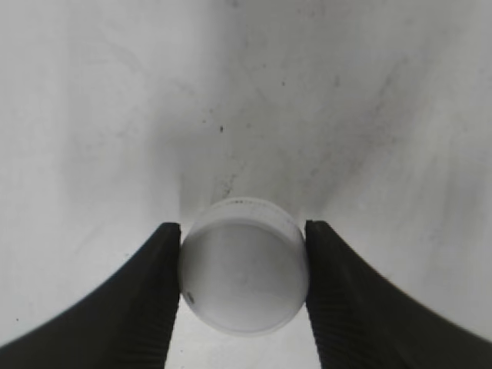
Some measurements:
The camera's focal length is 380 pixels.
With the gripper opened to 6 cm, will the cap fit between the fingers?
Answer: Yes
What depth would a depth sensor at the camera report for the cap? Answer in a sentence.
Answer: The camera is 10.7 cm from the cap.
